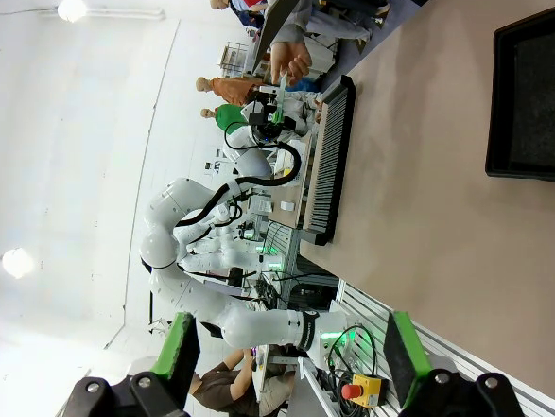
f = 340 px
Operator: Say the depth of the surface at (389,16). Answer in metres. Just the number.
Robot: 2.981
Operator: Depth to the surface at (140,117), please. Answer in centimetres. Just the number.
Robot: 524.6
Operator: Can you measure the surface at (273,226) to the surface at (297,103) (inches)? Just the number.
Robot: 41.1
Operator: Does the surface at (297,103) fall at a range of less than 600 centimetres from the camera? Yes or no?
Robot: yes
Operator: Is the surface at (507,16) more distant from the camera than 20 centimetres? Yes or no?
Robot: yes
